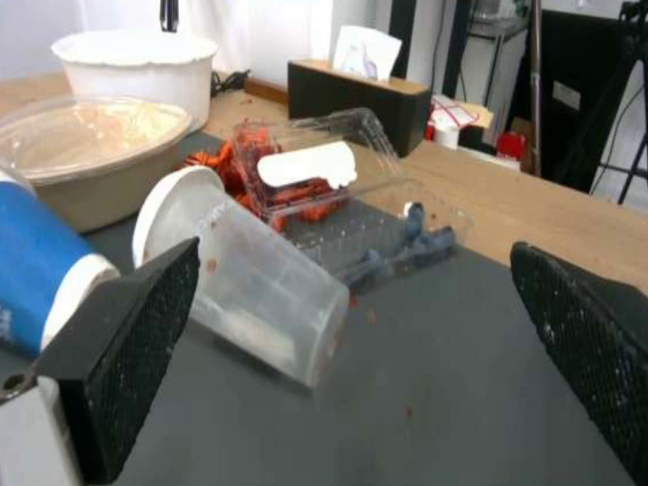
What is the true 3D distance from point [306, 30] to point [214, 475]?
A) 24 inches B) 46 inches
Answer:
A
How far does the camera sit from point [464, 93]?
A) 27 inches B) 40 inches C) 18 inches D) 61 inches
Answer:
D
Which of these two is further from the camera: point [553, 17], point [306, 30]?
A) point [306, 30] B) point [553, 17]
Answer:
B
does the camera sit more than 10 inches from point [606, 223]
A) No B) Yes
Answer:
B
